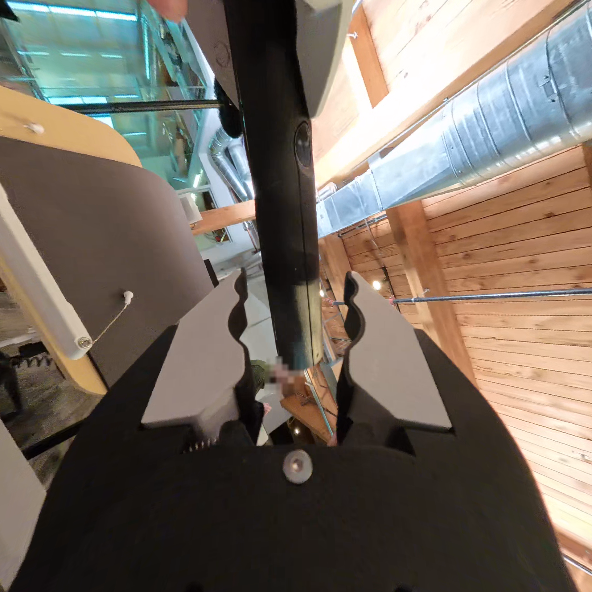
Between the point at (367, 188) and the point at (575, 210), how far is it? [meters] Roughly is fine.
1.4 m
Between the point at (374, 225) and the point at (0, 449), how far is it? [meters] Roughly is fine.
3.2 m
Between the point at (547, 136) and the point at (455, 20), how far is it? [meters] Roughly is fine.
1.4 m
